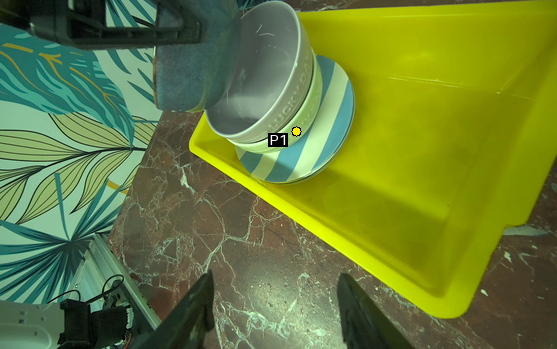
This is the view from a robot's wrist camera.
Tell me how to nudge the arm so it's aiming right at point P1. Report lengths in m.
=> It needs 0.031 meters to the right and 0.021 meters up.
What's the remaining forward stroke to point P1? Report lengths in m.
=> Point P1: 0.168 meters.
